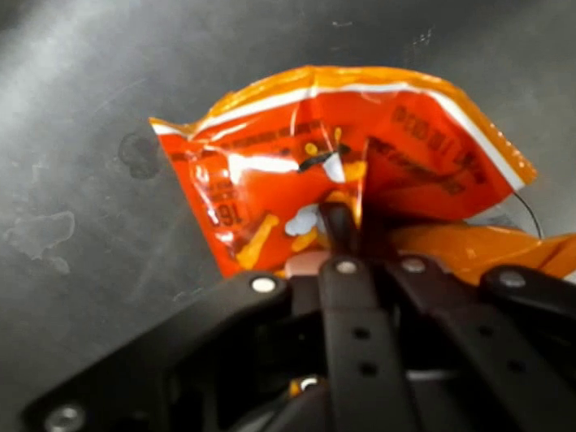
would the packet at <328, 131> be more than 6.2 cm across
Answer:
No
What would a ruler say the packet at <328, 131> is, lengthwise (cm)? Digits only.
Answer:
8.1
